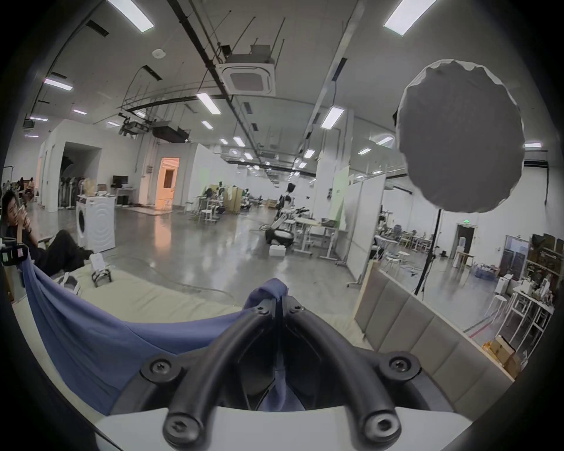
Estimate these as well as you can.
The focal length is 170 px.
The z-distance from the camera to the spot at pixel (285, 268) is two hundred seventy-five centimetres.
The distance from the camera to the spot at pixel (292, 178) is six hundred eighty-six centimetres.
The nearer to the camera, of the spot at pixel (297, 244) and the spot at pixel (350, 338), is the spot at pixel (350, 338).
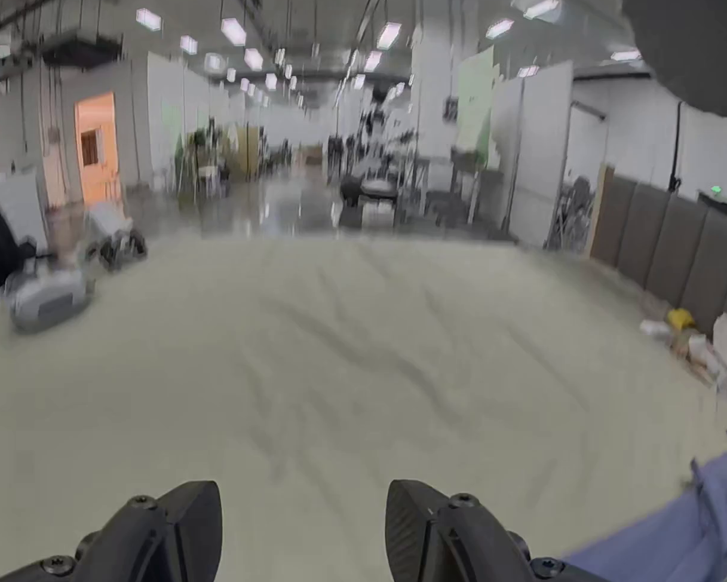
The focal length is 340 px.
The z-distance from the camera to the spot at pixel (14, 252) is sixty-six centimetres.
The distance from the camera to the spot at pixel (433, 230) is three hundred fifty-five centimetres.
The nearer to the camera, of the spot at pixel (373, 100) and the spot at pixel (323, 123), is the spot at pixel (373, 100).
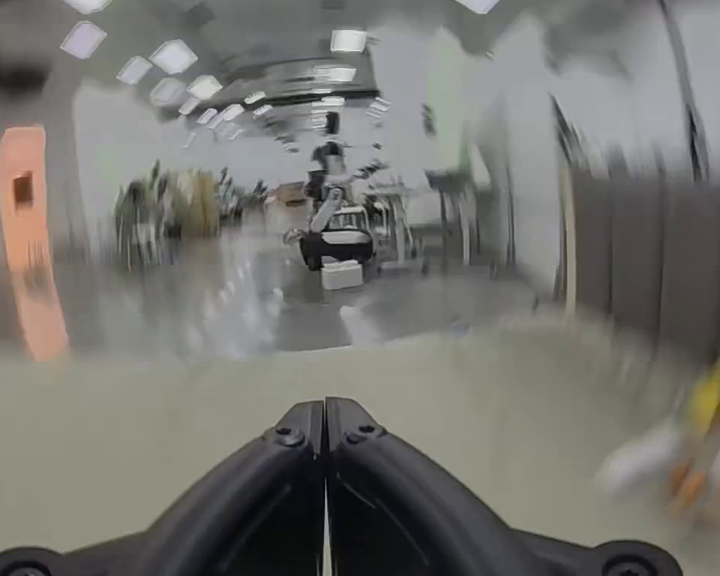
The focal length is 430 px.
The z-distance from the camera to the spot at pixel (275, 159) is five hundred thirty-seven centimetres.
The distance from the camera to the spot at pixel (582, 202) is ninety-four centimetres.
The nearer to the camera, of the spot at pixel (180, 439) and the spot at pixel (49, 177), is the spot at pixel (180, 439).
